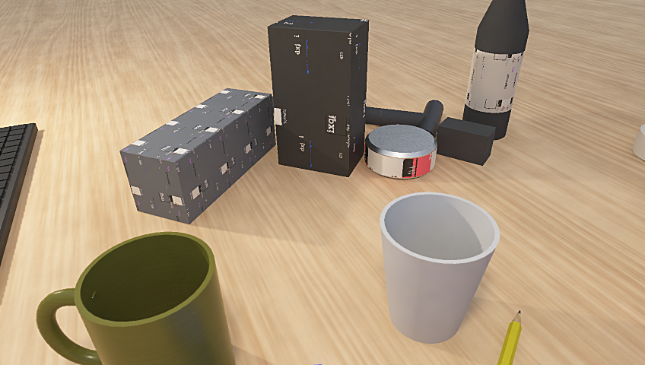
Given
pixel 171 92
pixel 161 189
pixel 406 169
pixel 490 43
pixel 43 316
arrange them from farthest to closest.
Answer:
pixel 171 92 → pixel 490 43 → pixel 406 169 → pixel 161 189 → pixel 43 316

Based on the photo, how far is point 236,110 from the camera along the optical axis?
0.493 m

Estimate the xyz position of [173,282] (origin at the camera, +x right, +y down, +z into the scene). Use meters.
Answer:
(-0.100, 0.067, 0.286)

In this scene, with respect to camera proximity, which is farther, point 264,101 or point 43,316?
point 264,101

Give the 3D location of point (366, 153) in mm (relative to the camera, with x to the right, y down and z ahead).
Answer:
(53, -35, 508)

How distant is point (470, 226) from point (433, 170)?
0.701 ft

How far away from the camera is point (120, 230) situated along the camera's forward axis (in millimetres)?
424

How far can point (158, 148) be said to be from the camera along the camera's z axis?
414 millimetres

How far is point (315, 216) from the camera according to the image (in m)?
0.439

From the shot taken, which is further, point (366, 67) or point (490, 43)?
point (490, 43)

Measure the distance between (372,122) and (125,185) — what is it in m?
0.334

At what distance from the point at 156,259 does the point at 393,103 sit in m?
0.511

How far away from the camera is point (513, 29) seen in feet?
1.651

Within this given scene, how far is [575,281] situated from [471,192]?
0.144 m

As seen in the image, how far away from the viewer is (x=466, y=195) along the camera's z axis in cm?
46.7

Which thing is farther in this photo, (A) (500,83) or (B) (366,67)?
(A) (500,83)

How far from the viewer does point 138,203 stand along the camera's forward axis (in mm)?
444

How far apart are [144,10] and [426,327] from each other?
1.507 m

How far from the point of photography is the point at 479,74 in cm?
54.3

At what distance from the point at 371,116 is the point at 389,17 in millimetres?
798

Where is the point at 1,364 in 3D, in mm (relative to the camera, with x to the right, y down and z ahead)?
(-223, 126, 298)

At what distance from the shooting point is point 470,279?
265 millimetres

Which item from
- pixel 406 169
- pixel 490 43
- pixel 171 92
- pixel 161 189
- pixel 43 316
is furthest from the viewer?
pixel 171 92
